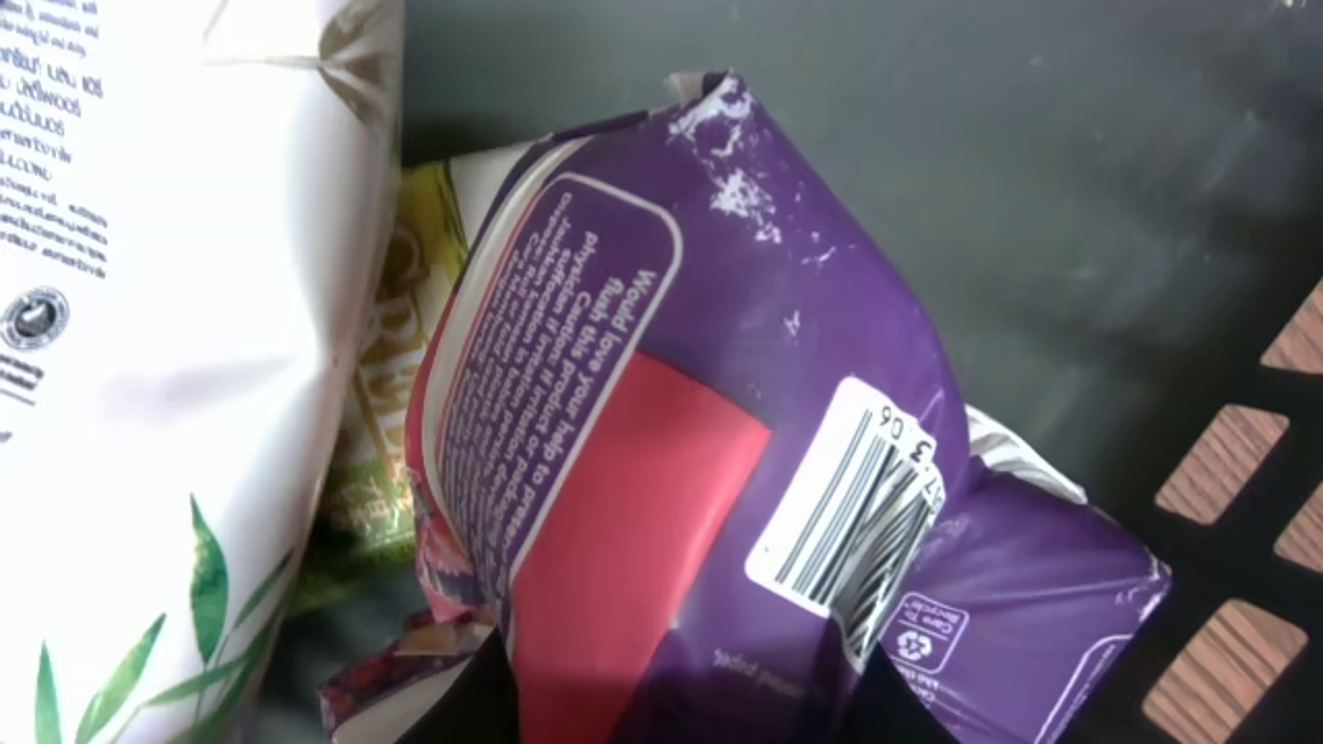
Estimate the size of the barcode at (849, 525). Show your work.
Real span ≈ 2.2 cm
Endpoints: (807, 607), (908, 415)
Apparent span = √((908 - 807)² + (607 - 415)²) = 217 px
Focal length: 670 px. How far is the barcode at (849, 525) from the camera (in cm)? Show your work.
Distance = focal length × real span / apparent span = 670 × 2.2 / 217 = 6.8 cm
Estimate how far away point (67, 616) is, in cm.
7.6
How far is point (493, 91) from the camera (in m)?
0.137
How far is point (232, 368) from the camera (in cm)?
7.9
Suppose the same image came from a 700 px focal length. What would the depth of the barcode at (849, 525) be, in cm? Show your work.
Distance = focal length × real span / apparent span = 700 × 2.2 / 217 = 7.1 cm
